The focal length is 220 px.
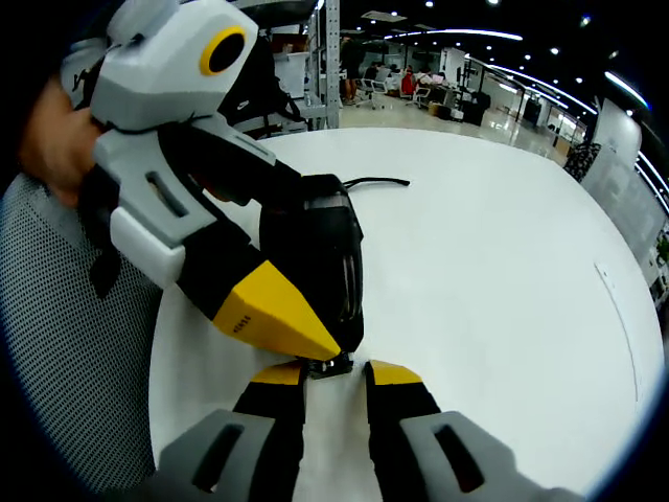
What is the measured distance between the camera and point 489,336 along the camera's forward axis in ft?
0.429

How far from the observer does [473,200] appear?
0.800 ft

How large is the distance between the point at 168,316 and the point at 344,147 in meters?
0.339

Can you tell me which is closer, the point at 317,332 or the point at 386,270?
the point at 317,332

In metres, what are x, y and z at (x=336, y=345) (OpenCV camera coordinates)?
(0.000, 0.037, 0.088)

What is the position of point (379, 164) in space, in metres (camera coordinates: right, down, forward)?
(0.061, -0.134, 0.294)

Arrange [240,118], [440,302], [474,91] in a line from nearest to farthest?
[440,302], [240,118], [474,91]

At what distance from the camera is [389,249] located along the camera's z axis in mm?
188

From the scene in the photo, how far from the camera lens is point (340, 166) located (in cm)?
28.9

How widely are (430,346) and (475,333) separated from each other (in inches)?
1.57

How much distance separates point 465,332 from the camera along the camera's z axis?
135mm

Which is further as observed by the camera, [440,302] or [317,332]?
[440,302]

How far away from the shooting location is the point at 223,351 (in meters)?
0.128

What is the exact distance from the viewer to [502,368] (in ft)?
0.369

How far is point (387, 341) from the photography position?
135mm

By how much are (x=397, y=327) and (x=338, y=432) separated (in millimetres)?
79

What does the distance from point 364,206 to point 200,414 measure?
0.236 m

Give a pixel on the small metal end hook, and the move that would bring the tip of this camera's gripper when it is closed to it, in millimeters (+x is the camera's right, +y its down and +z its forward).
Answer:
(337, 364), offset (-4, -3, -13)
